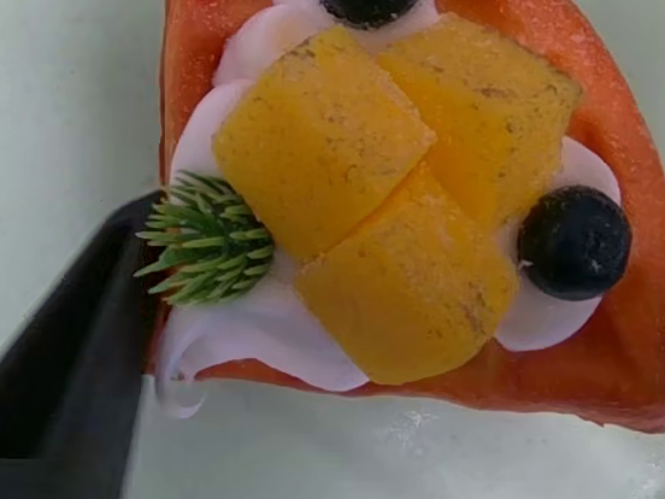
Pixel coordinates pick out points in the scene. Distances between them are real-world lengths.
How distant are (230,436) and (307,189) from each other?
0.082 m

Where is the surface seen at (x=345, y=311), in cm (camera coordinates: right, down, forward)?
(0.1, 0.7, 8.8)

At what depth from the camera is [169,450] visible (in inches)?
5.91

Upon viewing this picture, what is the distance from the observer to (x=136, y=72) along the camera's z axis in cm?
13.3

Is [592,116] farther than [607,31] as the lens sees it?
No

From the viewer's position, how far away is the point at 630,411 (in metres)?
0.115

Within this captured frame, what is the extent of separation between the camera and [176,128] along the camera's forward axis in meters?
0.102

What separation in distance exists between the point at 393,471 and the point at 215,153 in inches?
3.40

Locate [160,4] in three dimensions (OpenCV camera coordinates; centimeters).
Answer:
(-2.9, -4.1, 13.0)

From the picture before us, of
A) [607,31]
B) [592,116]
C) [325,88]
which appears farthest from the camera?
[607,31]

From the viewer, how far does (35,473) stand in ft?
0.237

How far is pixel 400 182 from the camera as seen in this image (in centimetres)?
8.2

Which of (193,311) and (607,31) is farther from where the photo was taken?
(607,31)

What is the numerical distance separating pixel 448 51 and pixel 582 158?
0.022 metres

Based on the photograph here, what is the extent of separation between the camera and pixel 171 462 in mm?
151

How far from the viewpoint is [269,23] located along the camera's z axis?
9.1cm

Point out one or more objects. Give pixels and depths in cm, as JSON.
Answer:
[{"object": "waffle", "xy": [611, 100], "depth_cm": 9.8}]
